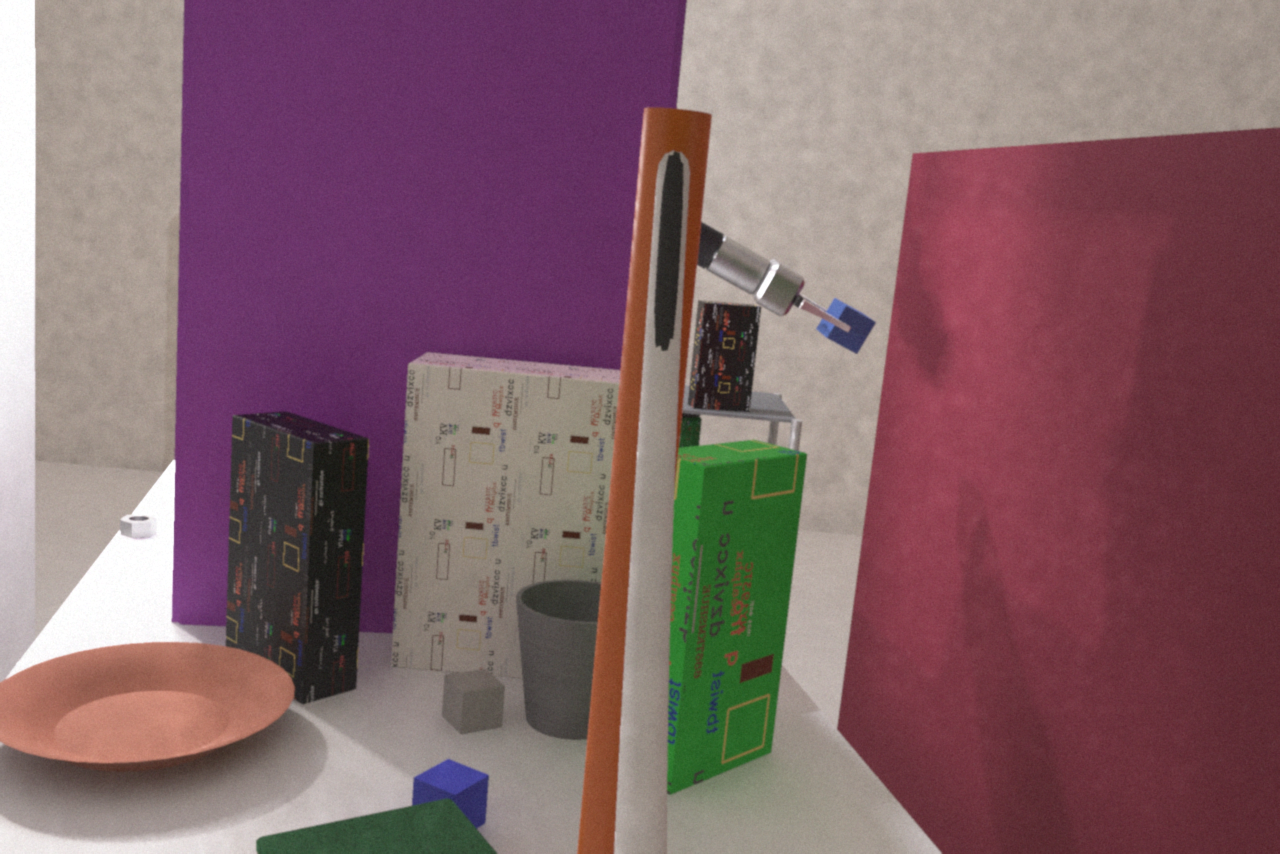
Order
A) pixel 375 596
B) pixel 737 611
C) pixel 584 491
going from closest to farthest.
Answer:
pixel 737 611 < pixel 584 491 < pixel 375 596

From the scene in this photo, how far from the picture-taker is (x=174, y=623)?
0.801m

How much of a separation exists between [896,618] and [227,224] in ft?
3.223

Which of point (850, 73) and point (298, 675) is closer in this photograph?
point (298, 675)

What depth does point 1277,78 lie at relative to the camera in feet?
13.222

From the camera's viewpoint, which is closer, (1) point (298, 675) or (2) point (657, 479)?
(2) point (657, 479)

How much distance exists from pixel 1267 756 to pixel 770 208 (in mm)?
3425

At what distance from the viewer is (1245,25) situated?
3.999m

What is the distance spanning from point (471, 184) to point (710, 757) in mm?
396

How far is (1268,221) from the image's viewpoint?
875mm

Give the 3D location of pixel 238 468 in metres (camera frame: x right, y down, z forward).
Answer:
(-0.251, 0.026, 0.723)

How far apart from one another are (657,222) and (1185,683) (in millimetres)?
779

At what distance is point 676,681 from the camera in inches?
24.31

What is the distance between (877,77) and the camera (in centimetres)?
403.8

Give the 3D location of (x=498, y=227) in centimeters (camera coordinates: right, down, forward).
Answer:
(-9.5, -13.4, 77.6)

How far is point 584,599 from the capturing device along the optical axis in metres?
0.731

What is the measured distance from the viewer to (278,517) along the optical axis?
27.41 inches
